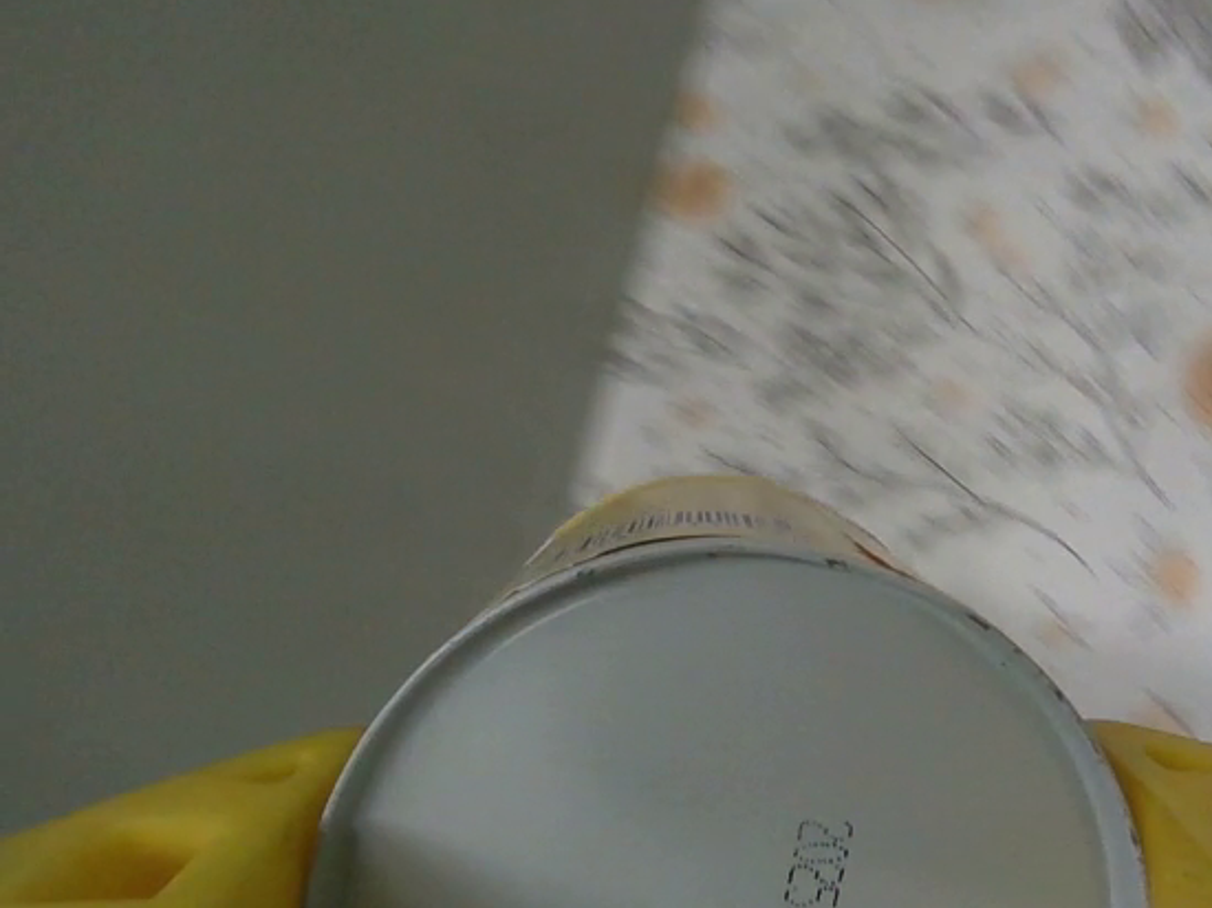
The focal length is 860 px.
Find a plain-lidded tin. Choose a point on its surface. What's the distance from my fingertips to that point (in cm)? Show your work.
Where the fingertips would meet: pixel (722, 768), depth ~ 9.3 cm
Plain-lidded tin: pixel (721, 743), depth ~ 7.5 cm
Ahead = object depth - fingertip depth = 7.5 - 9.3 = -1.8 cm
Right of the fingertips ~ 0.0 cm
Down from the fingertips ~ -0.9 cm
Distance = sqrt(ahead**2 + right**2 + down**2) = sqrt((-1.8)**2 + 0.0**2 + (-0.9)**2) = 2.0 cm
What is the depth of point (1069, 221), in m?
0.309
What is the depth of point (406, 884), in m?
0.075
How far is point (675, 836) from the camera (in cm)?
7.5
